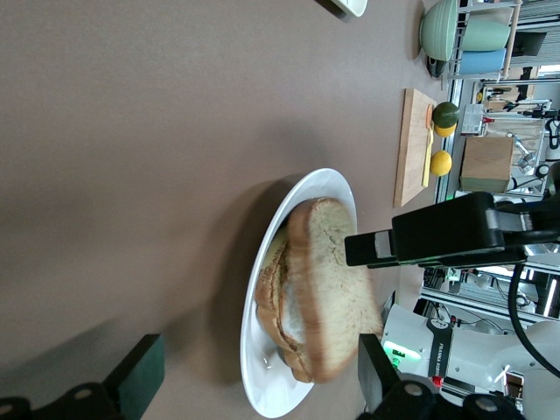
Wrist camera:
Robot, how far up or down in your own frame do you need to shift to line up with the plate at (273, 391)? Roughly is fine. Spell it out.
down by ninety-seven millimetres
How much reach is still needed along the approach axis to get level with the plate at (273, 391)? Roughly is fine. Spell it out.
one hundred eleven millimetres
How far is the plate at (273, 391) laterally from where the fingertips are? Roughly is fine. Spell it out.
right by two millimetres
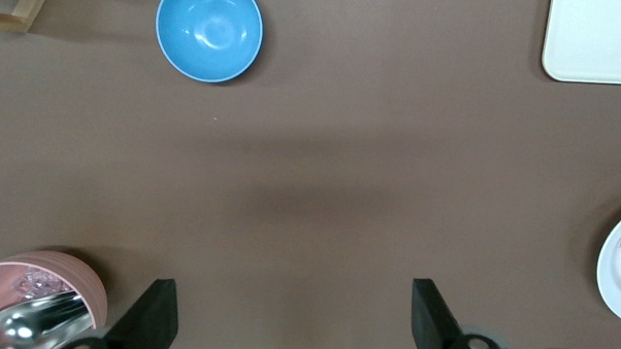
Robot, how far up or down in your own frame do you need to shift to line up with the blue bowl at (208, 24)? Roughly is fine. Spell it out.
up by one hundred eighty-one millimetres
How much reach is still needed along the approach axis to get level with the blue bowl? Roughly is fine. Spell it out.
three hundred eighty-six millimetres
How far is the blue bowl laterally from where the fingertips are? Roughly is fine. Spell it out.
left by one hundred forty-one millimetres
